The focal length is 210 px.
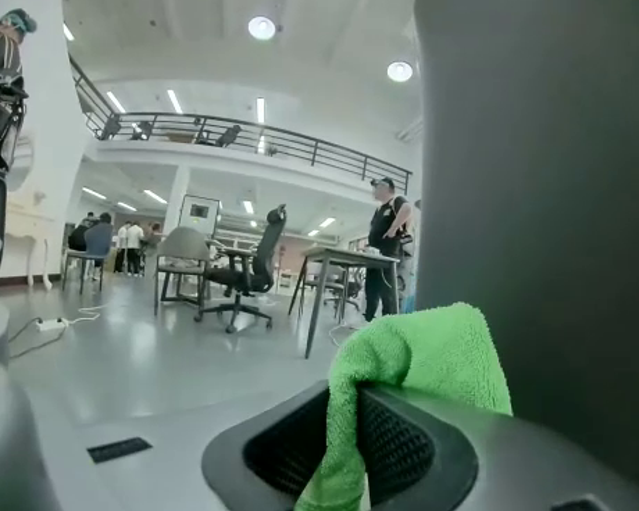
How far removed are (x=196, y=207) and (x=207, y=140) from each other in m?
3.03

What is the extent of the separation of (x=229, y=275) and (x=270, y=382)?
105.3cm

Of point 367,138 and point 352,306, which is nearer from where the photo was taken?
point 352,306

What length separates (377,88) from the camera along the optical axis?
15.762 ft

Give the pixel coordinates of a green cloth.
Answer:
(418,361)

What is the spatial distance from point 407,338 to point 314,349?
5.050 ft

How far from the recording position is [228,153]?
4.07 metres

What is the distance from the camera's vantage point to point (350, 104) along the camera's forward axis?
499.2 centimetres

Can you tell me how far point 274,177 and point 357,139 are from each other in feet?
8.18

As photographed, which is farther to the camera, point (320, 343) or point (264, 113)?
point (264, 113)

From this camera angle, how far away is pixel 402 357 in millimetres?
80

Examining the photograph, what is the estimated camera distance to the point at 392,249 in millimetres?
1886

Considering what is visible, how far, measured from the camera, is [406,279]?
193.2 cm

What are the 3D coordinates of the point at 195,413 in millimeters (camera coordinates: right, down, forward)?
(-475, 560, 599)

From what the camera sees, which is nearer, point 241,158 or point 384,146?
point 241,158

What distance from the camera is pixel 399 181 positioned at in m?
5.27

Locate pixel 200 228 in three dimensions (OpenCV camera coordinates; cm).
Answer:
(-136.9, -32.8, 230.5)

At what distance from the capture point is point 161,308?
1.91 m
